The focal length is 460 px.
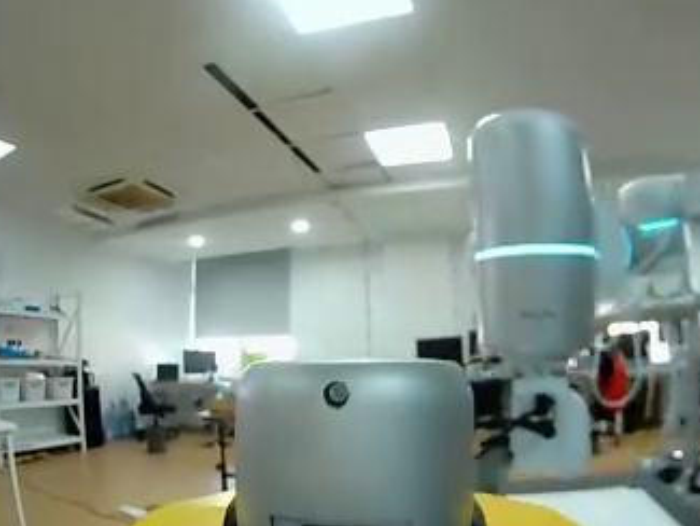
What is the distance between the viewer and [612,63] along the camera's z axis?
89.92 inches

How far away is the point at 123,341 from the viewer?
5061mm

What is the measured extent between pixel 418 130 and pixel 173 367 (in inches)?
166.80

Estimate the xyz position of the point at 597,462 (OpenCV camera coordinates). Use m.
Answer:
(1.971, 1.551, 2.989)

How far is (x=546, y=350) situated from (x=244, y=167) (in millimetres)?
3726

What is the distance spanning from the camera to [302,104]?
2.892 meters

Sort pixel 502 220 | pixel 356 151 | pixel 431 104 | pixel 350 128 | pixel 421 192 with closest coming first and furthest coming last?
pixel 502 220
pixel 431 104
pixel 350 128
pixel 356 151
pixel 421 192

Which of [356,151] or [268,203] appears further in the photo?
[268,203]

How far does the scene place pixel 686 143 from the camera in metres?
3.045

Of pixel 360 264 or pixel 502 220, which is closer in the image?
pixel 502 220

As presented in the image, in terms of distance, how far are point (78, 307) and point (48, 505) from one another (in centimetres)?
257.3

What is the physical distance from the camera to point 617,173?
12.337ft

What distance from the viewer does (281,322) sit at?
5.383 m

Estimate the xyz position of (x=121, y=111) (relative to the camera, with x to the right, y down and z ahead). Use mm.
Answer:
(-1527, -1045, 2681)

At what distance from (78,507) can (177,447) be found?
2282 mm

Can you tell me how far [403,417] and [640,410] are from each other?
5145 millimetres

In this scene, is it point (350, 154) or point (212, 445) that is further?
point (212, 445)

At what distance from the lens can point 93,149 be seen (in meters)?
3.120

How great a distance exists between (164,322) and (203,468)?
253.0cm

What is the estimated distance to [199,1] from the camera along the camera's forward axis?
1.864 m

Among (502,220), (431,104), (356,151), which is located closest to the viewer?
(502,220)

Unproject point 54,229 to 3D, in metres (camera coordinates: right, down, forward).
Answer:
(-3.351, -0.447, 4.414)

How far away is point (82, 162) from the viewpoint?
3.278m
